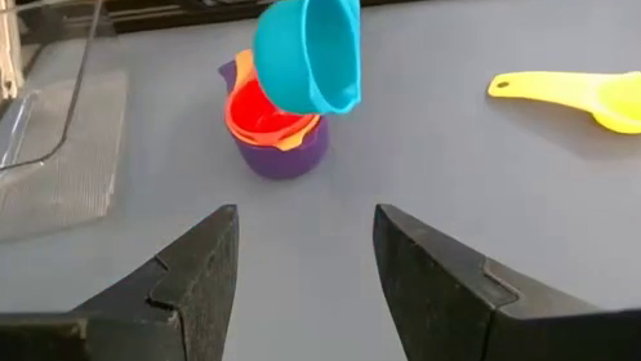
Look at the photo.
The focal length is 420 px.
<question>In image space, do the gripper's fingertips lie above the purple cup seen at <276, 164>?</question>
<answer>no</answer>
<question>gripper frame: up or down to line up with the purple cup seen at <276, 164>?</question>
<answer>down</answer>
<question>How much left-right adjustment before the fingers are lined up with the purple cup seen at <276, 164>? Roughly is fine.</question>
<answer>left 1 cm</answer>
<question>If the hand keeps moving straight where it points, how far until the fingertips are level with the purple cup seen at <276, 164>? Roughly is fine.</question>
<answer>about 22 cm</answer>
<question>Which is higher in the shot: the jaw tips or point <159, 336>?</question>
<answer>the jaw tips</answer>
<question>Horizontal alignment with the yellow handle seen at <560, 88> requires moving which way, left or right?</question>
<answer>right</answer>
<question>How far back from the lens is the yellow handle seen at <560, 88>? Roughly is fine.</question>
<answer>about 34 cm</answer>
